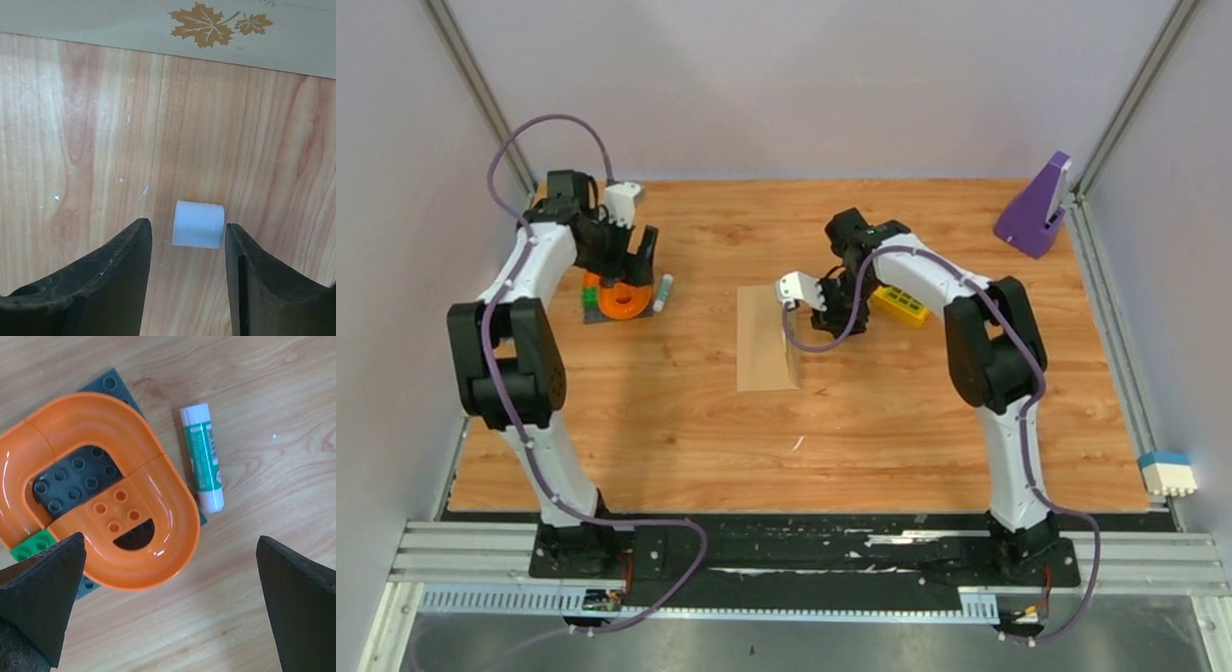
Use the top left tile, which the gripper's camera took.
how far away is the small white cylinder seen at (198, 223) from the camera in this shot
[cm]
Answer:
about 14.4 centimetres
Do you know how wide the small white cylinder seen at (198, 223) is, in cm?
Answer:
about 2.1 centimetres
